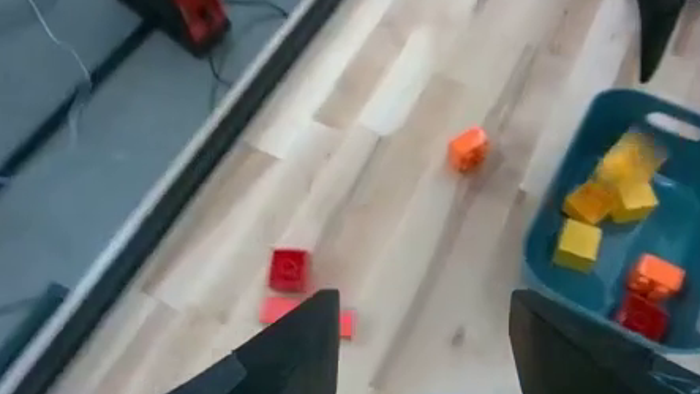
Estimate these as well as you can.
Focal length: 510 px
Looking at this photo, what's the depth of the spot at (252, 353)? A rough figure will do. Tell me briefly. Looks like 75mm.
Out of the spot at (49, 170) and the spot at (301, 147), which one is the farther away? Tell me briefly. Farther: the spot at (49, 170)
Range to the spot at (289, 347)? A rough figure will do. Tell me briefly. Depth: 77mm.
